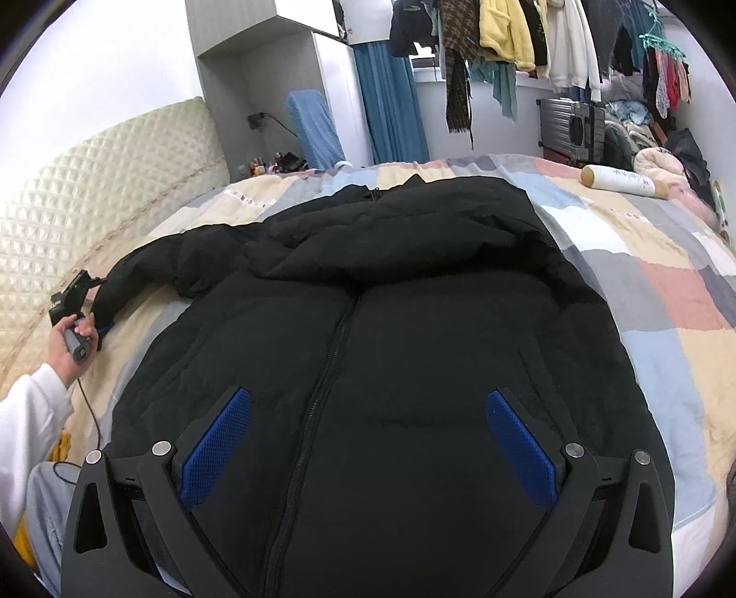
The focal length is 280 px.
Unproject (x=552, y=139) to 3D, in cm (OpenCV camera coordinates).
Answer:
(133.7, -119.3, 141.8)

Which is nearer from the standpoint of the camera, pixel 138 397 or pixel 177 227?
pixel 138 397

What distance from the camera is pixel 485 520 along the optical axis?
4.87 inches

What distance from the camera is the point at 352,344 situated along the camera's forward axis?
0.862ft

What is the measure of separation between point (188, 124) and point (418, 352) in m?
1.21

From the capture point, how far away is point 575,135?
112.4 cm

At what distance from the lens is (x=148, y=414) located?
0.708 ft

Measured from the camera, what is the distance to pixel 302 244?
364 millimetres

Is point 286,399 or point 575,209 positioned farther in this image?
point 575,209

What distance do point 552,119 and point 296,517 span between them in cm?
230.1

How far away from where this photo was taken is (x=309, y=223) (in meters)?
0.39

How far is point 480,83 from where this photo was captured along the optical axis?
1.45 meters

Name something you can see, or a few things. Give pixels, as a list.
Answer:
- quilted headboard (92,193)
- patchwork bed (667,295)
- rack (528,37)
- white cylindrical bottle (621,182)

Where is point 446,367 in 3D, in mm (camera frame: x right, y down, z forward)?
(68, 51, 225)

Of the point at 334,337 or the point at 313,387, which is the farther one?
the point at 334,337

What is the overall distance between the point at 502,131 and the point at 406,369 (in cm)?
226.9

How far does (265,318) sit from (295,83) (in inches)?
55.13

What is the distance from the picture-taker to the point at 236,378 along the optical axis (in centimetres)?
24.4
